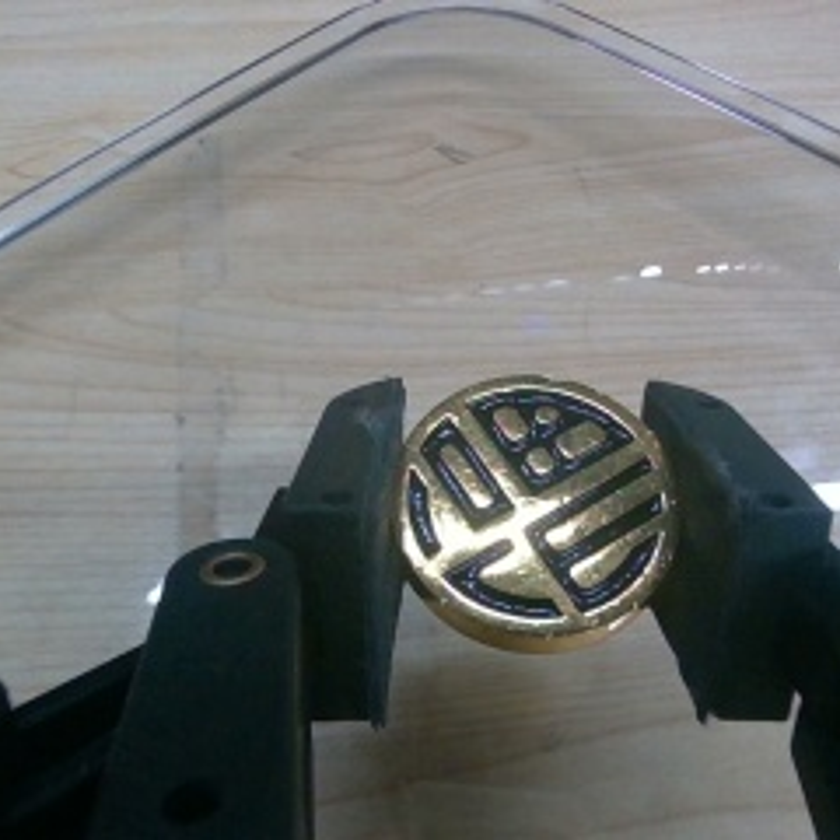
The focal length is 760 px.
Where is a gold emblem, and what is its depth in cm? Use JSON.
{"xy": [537, 526], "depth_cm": 8.5}
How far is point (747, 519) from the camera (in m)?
0.075
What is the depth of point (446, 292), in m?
0.172
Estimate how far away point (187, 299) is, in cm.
16.7
